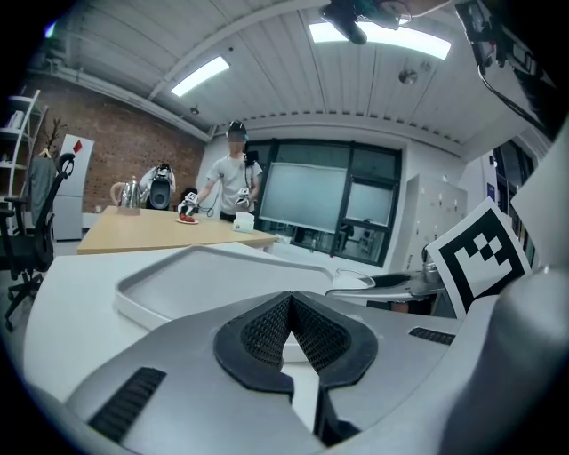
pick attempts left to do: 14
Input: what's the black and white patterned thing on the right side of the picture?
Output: it's a square marker tag with a black and white pattern.
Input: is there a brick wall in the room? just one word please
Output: yes
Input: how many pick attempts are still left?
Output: 14 pick attempts
Input: Depth-wise, the tray at pixel (205, 276) or the point at (249, 241): which comes first?
Output: tray at pixel (205, 276)
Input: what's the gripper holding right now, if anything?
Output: the gripper isn't holding anything.
